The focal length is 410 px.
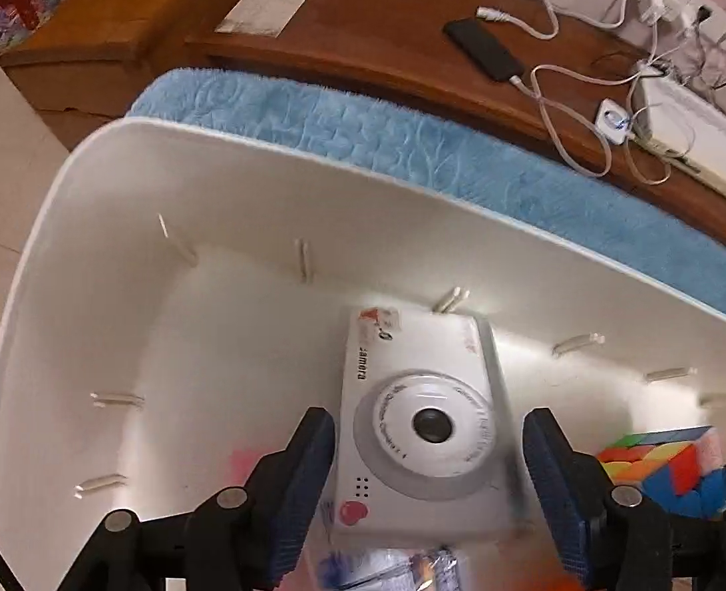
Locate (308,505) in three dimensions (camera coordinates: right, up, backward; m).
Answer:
(-0.015, -0.051, -0.091)

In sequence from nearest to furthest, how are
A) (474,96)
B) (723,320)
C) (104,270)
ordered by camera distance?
(723,320) < (104,270) < (474,96)

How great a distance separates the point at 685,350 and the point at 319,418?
0.144m

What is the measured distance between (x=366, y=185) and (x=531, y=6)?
867mm

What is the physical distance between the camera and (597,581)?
55 mm

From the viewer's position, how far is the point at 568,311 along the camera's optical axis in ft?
0.434

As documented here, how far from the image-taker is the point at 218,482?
15.6cm

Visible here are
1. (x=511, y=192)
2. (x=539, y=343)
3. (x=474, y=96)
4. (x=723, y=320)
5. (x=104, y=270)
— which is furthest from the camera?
(x=474, y=96)

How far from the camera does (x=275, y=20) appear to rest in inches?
23.42

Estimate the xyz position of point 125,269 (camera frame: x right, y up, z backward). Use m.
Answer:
(-0.089, 0.010, -0.134)

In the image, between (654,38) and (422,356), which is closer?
(422,356)

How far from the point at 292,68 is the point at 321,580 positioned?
2.255 ft

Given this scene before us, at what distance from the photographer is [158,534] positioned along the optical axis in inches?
2.76

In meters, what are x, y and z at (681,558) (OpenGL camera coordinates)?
(0.061, -0.052, -0.050)

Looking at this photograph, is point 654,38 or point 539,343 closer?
point 539,343

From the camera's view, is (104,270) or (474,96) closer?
(104,270)

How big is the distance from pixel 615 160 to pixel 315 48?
1.723ft

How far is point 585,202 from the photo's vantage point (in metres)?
0.193

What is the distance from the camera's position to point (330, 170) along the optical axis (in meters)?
0.100

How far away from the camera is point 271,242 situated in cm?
15.1

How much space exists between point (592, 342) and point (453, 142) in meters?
0.120

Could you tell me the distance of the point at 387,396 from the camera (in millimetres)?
128

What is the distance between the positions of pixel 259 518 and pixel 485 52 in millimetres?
722
